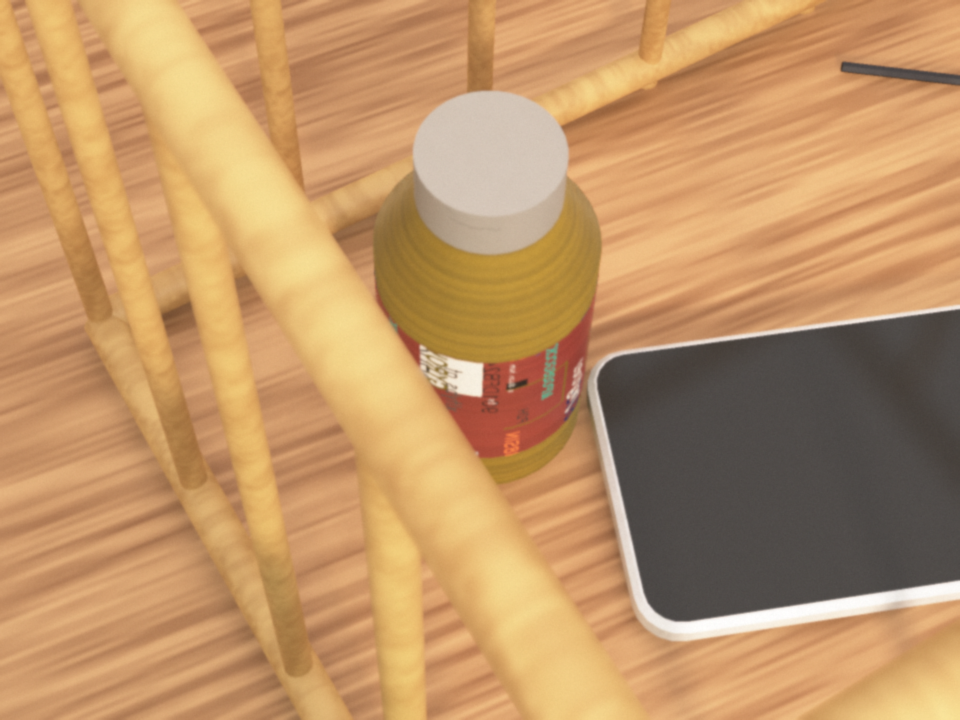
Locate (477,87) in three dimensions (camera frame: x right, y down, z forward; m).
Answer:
(-0.001, -0.067, 0.413)

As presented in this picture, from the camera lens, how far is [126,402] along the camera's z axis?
39.8 cm

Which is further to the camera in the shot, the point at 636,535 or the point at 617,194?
the point at 617,194

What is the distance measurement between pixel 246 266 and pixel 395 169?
0.852ft

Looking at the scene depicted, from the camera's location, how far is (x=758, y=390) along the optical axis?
0.401 meters

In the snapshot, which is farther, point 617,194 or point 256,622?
point 617,194

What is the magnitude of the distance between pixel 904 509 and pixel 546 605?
0.254m

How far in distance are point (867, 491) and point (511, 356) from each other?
99 mm

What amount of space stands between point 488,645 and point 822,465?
254 mm

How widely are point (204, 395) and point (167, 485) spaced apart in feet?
0.082

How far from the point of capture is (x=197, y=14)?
18.38 inches

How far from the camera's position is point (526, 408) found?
36.6cm

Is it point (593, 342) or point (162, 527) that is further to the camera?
point (593, 342)

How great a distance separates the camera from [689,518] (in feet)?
1.260

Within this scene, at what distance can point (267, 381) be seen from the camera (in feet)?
1.343

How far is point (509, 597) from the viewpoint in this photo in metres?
0.150

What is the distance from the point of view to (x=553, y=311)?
1.108 feet

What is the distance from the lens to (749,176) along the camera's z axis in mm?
442

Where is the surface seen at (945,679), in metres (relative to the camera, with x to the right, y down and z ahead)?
(0.041, 0.028, 0.146)

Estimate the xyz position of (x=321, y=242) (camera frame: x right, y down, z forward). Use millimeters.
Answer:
(-16, -12, 169)
